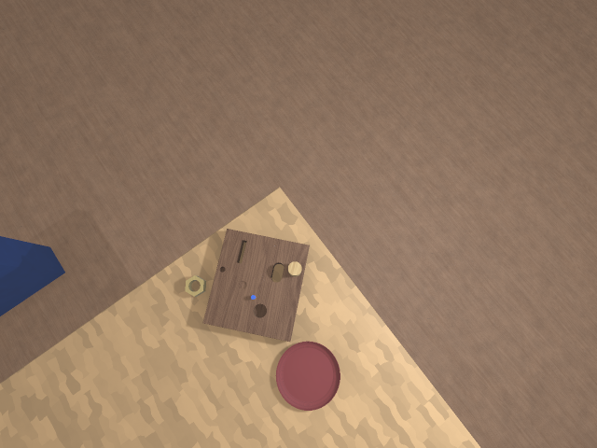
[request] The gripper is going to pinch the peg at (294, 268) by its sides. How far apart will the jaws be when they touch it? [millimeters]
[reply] 28
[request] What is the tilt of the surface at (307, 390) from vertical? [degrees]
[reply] 90
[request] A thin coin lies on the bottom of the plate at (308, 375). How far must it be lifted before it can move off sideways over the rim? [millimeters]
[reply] 9
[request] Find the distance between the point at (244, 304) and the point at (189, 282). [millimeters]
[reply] 129
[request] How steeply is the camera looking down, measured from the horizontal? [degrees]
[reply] 77
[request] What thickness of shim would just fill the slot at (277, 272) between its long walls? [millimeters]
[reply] 23
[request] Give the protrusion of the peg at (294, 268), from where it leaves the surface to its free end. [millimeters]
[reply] 37
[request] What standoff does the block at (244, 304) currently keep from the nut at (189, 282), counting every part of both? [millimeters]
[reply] 18
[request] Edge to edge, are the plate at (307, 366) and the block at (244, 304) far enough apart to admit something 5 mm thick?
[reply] yes
